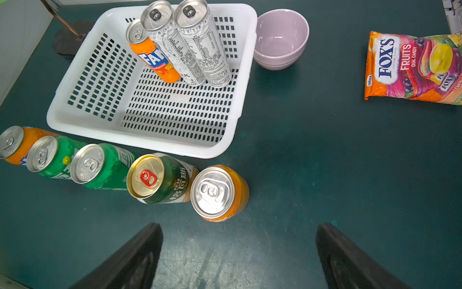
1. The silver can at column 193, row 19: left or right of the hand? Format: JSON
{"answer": "left"}
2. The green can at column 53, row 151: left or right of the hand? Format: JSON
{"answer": "left"}
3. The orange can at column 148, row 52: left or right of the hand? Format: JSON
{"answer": "left"}
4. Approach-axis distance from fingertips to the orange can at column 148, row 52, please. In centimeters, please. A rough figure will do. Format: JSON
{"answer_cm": 27}
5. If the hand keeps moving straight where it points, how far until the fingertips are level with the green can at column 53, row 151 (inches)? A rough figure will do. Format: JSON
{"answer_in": 6}
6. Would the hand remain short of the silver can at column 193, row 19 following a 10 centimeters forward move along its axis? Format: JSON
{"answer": true}
